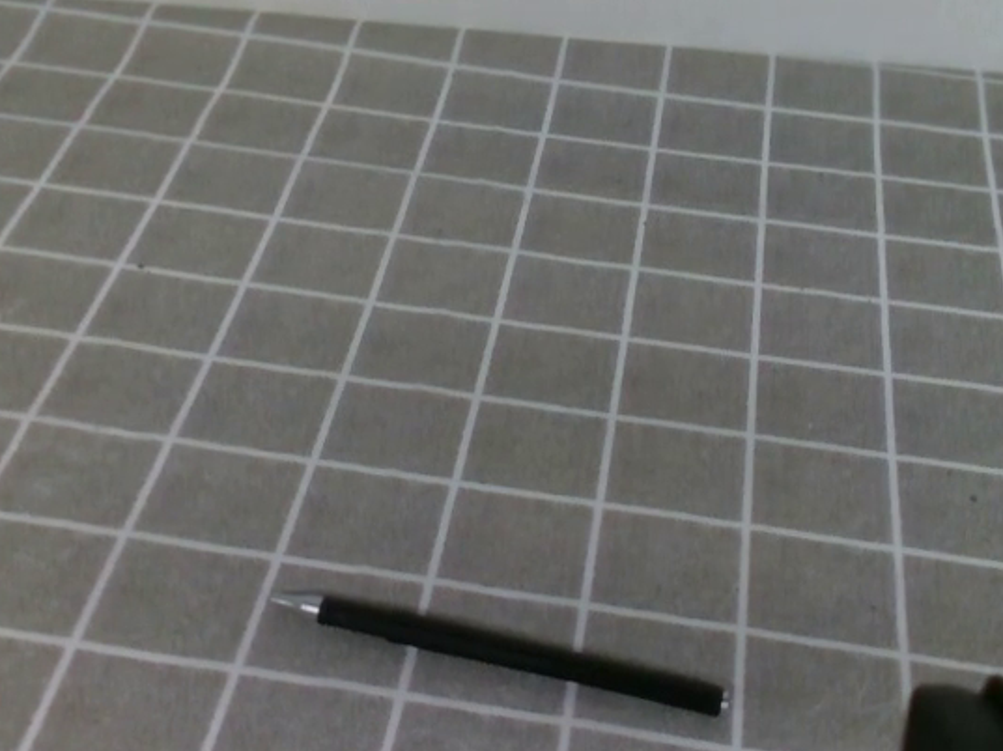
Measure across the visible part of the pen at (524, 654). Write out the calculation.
True size ≈ 15.8 cm
Edge pixels: (274, 597), (727, 701)
Size in the image = √((727 - 274)² + (701 - 597)²) = 465 px
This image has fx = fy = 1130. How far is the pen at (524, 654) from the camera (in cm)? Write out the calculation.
Distance from the camera = focal length · true size / size in the image = 1130 · 15.8 / 465 = 38.4 cm
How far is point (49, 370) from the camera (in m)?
0.453
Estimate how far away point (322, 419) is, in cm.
45.0
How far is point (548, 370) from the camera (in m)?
0.478
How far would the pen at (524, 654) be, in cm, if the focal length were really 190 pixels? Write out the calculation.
Distance from the camera = focal length · true size / size in the image = 190 · 15.8 / 465 = 6.5 cm
